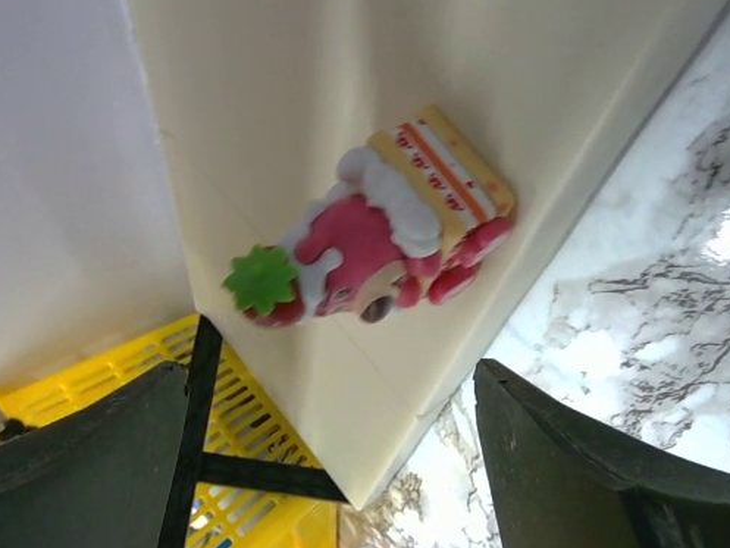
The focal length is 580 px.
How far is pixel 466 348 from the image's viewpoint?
0.217 meters

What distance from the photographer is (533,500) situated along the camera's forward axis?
100 millimetres

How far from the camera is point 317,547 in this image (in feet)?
2.165

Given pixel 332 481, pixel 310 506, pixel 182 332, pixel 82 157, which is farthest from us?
pixel 182 332

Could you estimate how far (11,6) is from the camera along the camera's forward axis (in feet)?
1.144

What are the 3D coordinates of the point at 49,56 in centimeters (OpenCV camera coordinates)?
(-21.0, -14.5, 38.1)

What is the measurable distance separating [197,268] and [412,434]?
0.832 ft

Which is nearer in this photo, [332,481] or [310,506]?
[332,481]

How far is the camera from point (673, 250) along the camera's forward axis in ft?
0.518

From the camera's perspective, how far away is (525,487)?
0.105 metres

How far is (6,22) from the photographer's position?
0.352 meters

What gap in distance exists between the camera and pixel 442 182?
0.487 ft

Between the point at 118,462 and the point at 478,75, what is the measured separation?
0.118 m

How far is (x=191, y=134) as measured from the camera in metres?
0.322

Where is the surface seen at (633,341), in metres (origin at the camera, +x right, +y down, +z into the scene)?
(0.086, 0.022, 0.186)

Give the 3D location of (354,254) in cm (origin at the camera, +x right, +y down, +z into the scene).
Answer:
(-0.3, -0.5, 14.4)

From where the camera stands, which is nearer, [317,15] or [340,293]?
[340,293]

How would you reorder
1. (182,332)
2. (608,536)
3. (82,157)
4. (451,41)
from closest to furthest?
(608,536), (451,41), (82,157), (182,332)

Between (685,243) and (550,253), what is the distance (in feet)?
0.120

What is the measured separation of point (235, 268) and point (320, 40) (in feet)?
0.285

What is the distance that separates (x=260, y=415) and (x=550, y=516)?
1.683ft

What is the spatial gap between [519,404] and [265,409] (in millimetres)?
502

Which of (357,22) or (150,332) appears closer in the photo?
(357,22)
